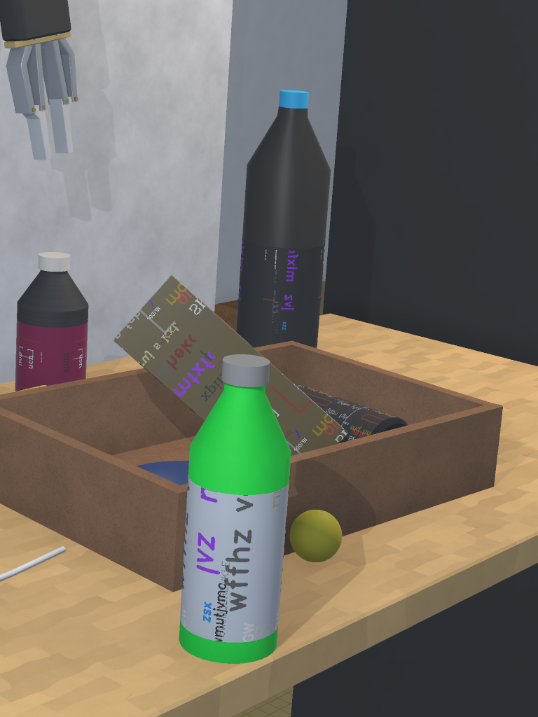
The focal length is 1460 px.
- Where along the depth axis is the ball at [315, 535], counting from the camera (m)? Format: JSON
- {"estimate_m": 1.1}
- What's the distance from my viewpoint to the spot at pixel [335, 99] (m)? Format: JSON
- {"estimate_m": 6.0}
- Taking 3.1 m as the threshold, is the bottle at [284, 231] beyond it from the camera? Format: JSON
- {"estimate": false}
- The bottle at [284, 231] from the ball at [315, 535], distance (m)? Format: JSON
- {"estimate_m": 0.5}
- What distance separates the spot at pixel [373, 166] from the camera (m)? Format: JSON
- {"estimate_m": 1.8}
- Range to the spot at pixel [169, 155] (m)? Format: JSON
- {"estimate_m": 1.9}
